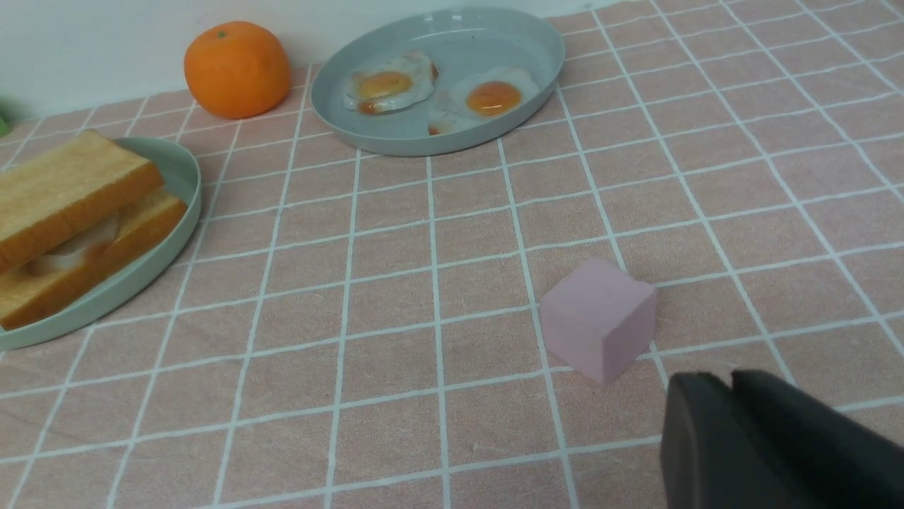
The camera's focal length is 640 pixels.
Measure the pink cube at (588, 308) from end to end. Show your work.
Physical span ≈ 4.9 cm
Edge pixels: (556, 285), (645, 350)
Apparent span = √((645 - 556)² + (350 - 285)²) = 110 px
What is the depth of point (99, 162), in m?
0.394
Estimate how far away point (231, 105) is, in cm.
48.4
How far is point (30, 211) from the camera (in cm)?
35.7
